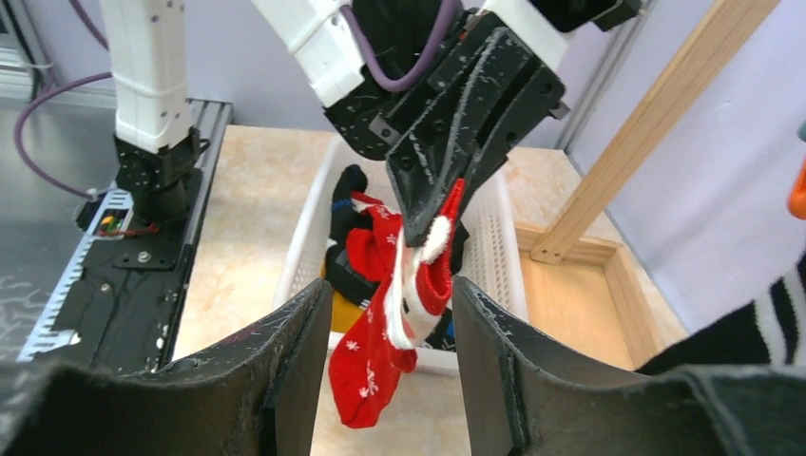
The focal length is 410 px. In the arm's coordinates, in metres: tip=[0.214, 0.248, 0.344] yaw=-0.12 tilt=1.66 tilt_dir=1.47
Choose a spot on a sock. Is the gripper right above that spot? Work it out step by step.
Sock: at (757, 336)
Going straight down, the gripper lands: below the image
Error right in the image ≈ 0.183 m
Error up in the image ≈ 0.011 m
Image right, in the arm's axes = (cos(yaw), sin(yaw)) = (cos(-0.12), sin(-0.12)) = (0.993, -0.120)
Image up, in the arm's axes = (-sin(yaw), cos(yaw)) = (0.120, 0.993)
Move = error right × image right + error up × image up = 0.183 × (0.993, -0.120) + 0.011 × (0.120, 0.993) = (0.183, -0.011) m
Goal = tip + move = (0.214, 0.248) + (0.183, -0.011) = (0.397, 0.237) m
Length of the move = √(0.183² + (-0.011)²) = 0.183 m
Lined up (within 0.02 m)? 0.183 ≥ 0.02, so no
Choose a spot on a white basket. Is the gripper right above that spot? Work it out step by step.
White basket: at (490, 261)
Going straight down, the gripper lands: below the image
Error right in the image ≈ 0.184 m
Error up in the image ≈ 0.266 m
Image right, in the arm's axes = (cos(yaw), sin(yaw)) = (cos(-0.12), sin(-0.12)) = (0.993, -0.120)
Image up, in the arm's axes = (-sin(yaw), cos(yaw)) = (0.120, 0.993)
Move = error right × image right + error up × image up = 0.184 × (0.993, -0.120) + 0.266 × (0.120, 0.993) = (0.215, 0.242) m
Goal = tip + move = (0.214, 0.248) + (0.215, 0.242) = (0.429, 0.490) m
Length of the move = √(0.215² + 0.242²) = 0.324 m
Lined up (within 0.02 m)? 0.324 ≥ 0.02, so no
